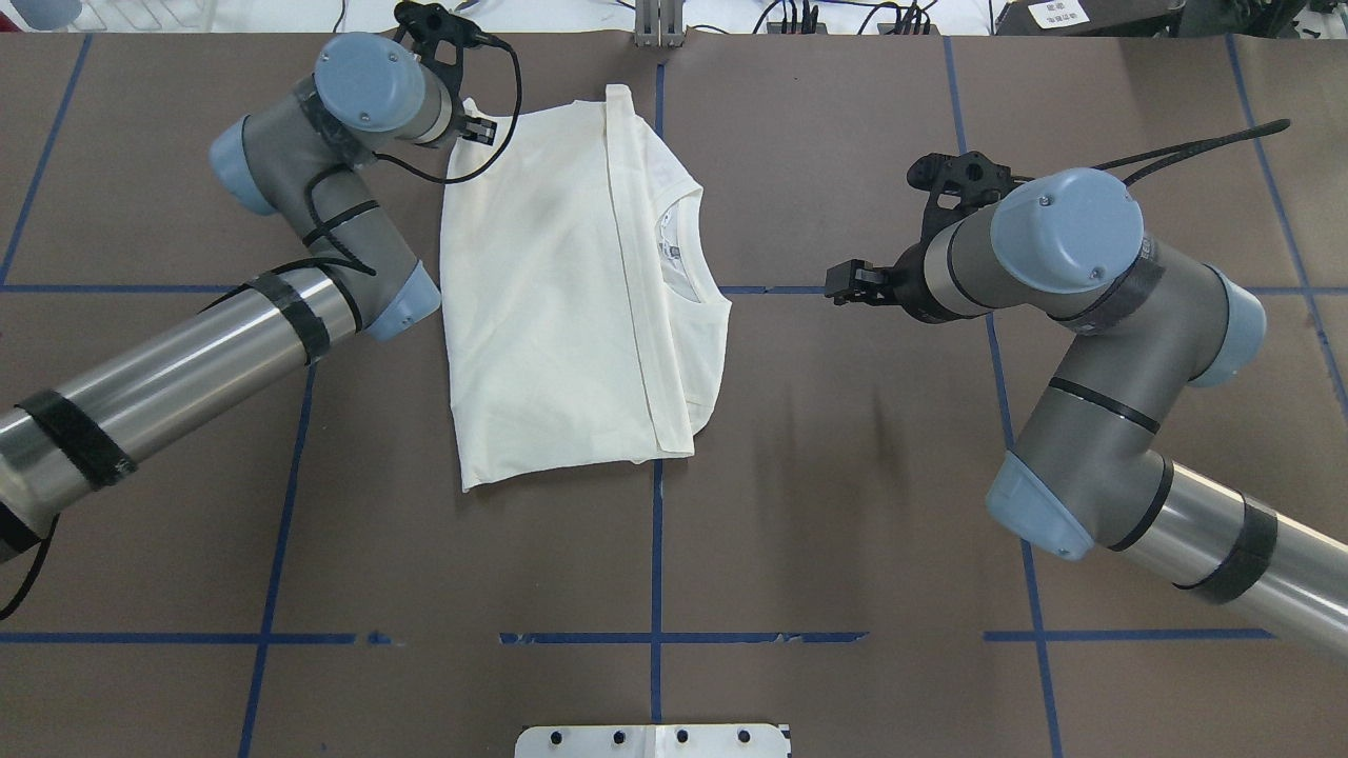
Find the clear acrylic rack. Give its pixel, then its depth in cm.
(106, 16), 116.0 cm
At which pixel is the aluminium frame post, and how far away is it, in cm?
(658, 23), 99.0 cm
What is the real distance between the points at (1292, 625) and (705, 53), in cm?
89.9
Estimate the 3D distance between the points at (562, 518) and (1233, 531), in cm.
58.4
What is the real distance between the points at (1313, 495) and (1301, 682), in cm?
20.5
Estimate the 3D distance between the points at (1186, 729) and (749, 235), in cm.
70.3
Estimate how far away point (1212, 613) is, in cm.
77.1
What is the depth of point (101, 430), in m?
0.510
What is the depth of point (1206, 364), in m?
0.490
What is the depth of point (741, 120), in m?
0.986
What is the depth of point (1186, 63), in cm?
102.9
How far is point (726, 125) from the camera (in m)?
0.985
